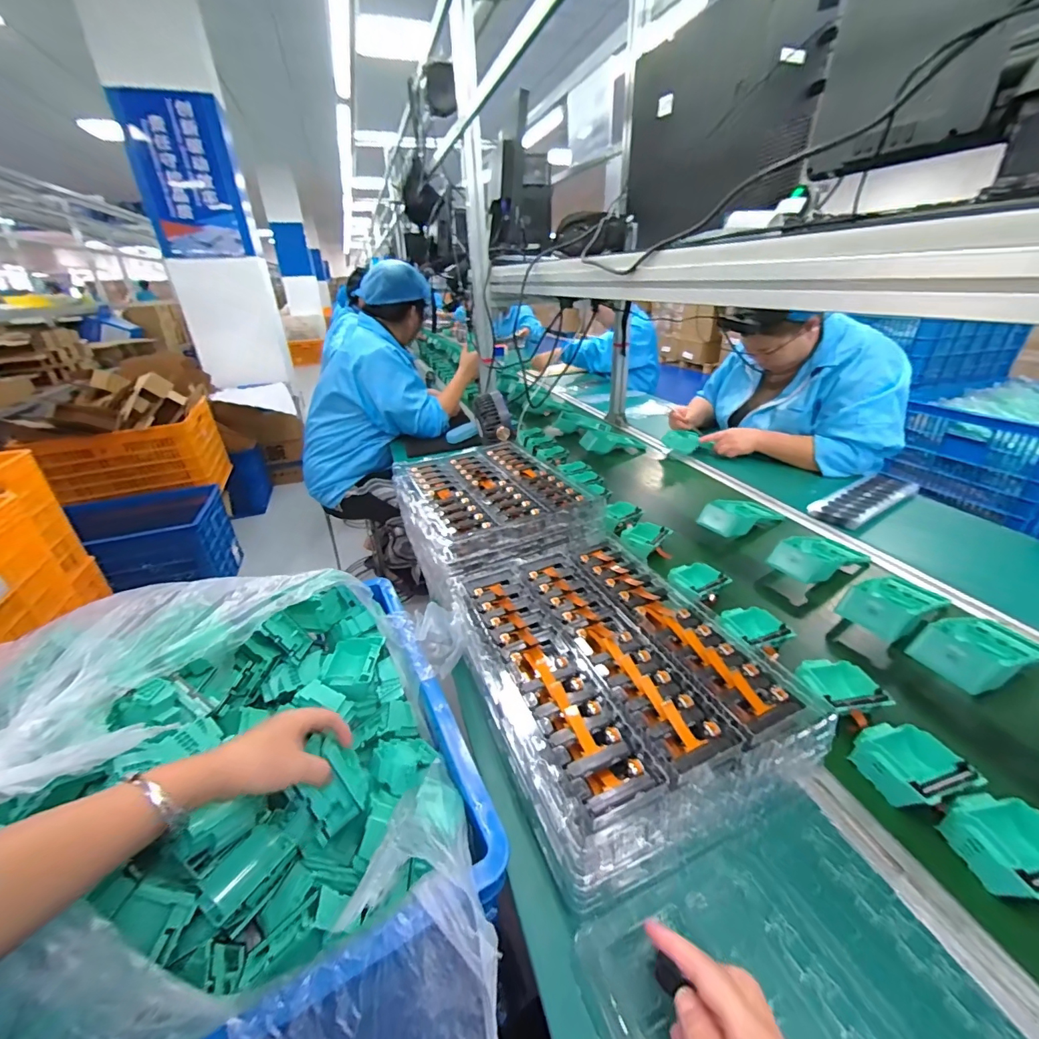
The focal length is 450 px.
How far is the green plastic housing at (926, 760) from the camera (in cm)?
46.0
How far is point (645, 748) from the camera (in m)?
0.494
